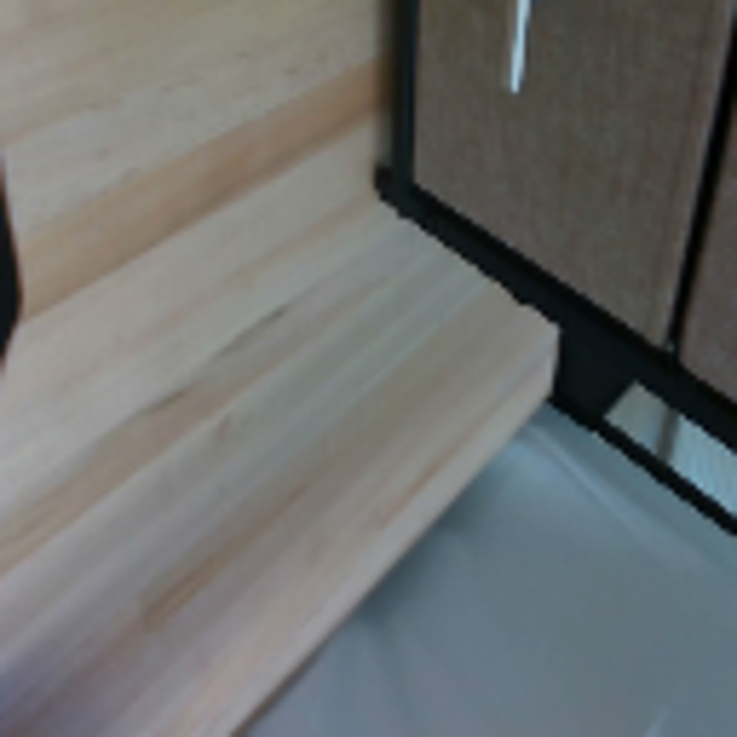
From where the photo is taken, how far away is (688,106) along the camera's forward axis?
0.348 metres

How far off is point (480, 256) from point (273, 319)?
0.495 feet

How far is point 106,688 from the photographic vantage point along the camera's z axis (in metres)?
0.508

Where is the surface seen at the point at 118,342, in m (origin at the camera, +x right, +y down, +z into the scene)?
(-0.151, -0.011, 0.428)

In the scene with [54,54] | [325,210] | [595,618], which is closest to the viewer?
[54,54]

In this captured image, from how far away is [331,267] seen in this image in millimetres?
539

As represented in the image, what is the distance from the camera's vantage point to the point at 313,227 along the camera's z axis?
51.4 cm

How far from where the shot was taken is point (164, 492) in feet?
1.607

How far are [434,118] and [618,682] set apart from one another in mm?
443

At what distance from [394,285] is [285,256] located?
0.418ft

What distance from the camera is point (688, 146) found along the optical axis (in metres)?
0.353

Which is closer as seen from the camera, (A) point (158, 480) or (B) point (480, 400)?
(A) point (158, 480)

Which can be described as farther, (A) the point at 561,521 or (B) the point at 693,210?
(A) the point at 561,521

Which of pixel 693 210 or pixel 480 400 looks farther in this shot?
pixel 480 400

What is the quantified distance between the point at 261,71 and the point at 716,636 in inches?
23.67

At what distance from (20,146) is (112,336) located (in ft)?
0.325

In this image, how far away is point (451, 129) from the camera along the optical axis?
47.6cm

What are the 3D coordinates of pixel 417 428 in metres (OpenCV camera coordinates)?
(0.047, 0.046, 0.696)

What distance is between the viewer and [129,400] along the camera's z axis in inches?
17.57

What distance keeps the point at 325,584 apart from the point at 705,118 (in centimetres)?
44.8

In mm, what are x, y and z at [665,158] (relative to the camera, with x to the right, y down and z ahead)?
(150, -79, 364)

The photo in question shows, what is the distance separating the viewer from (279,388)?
0.539 meters

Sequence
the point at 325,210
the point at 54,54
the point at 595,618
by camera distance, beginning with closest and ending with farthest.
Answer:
the point at 54,54 → the point at 325,210 → the point at 595,618
